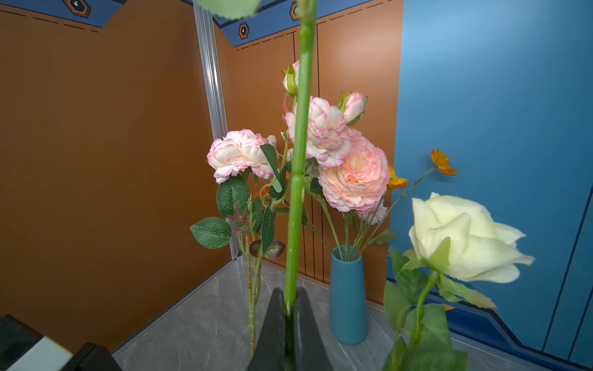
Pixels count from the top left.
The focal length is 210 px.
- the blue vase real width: 85 millimetres.
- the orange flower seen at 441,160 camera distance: 414 millimetres.
